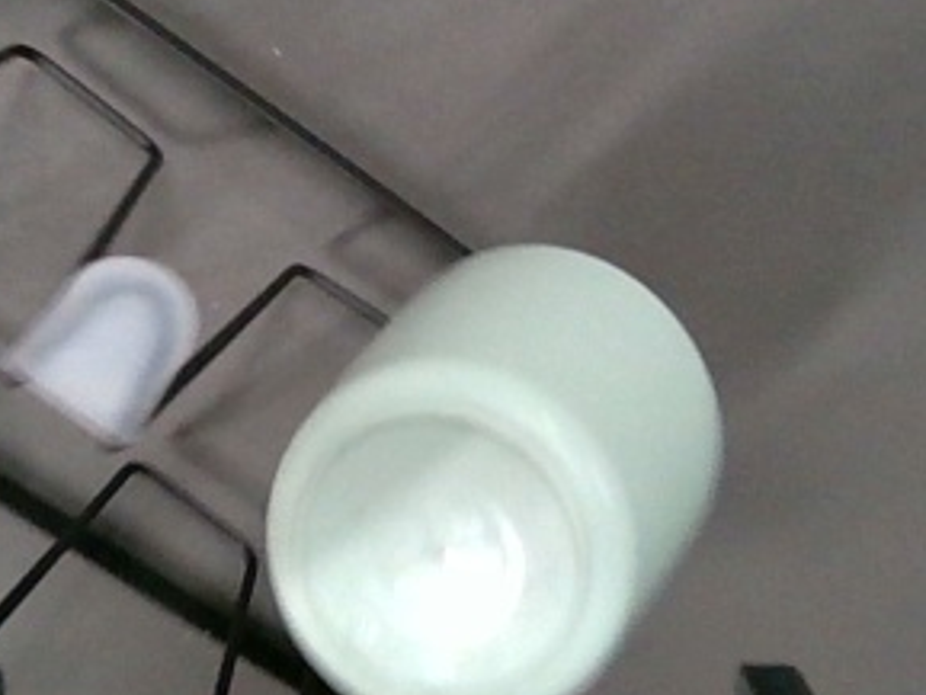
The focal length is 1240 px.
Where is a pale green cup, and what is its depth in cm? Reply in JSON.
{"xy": [498, 488], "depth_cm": 16.9}
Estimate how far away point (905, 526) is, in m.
0.355
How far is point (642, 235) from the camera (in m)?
0.328
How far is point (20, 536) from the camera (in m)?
0.345
